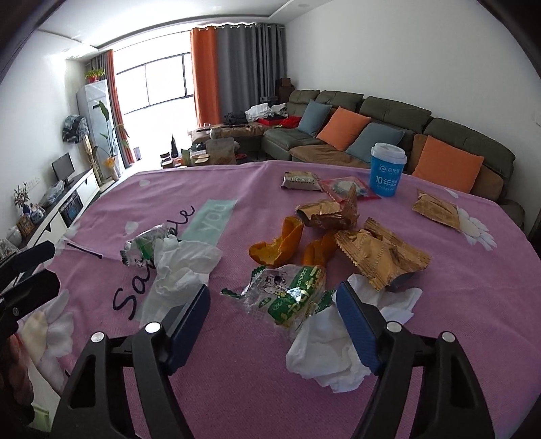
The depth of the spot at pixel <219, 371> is 0.11 m.
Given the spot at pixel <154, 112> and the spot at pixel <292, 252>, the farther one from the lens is the spot at pixel <154, 112>.
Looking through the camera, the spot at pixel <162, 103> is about 3.12 m away.
